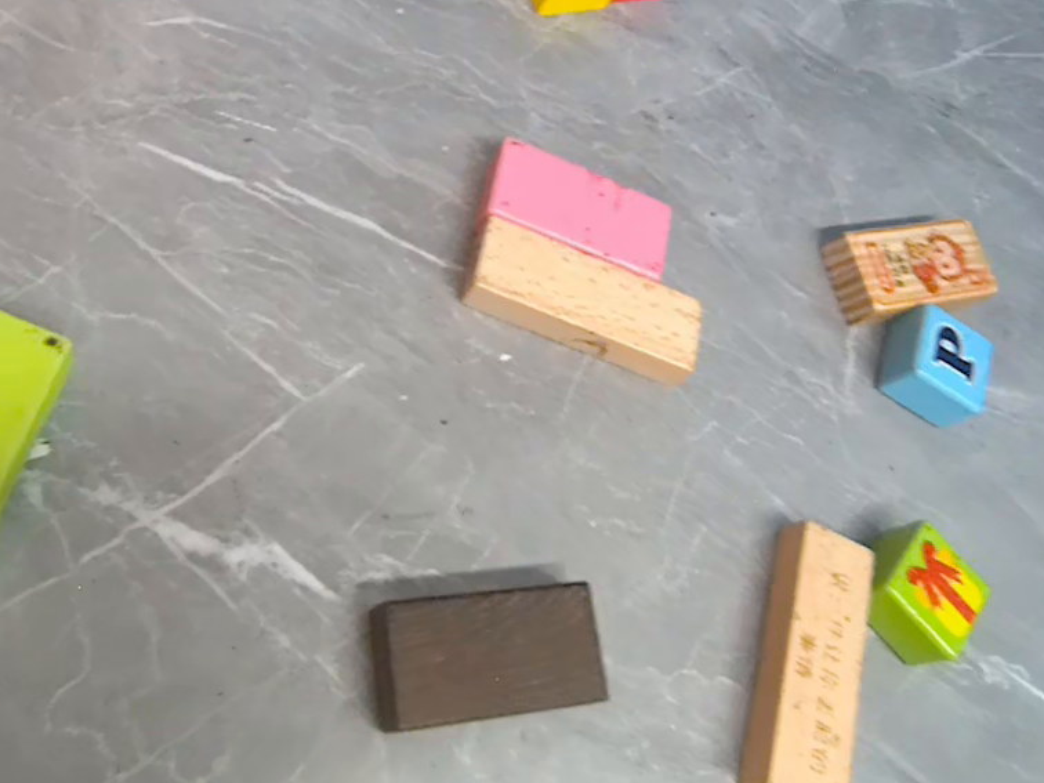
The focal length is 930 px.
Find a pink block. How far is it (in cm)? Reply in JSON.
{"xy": [569, 205], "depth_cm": 29.9}
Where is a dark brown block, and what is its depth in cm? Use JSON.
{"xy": [478, 653], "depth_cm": 24.1}
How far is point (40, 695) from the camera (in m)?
0.222
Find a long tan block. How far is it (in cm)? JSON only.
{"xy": [542, 285], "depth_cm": 28.6}
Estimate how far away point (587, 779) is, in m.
0.253
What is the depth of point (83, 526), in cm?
23.8
